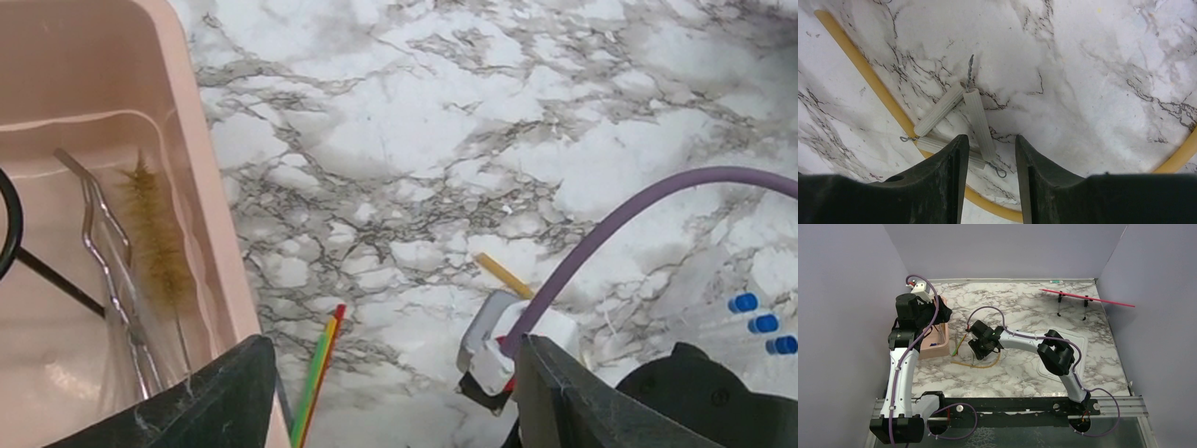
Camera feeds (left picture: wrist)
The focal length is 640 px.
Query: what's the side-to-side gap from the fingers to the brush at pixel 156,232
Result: left: 0.15 metres
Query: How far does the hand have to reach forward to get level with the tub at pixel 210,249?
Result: 0.11 metres
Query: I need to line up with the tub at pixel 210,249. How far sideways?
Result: left: 0.09 metres
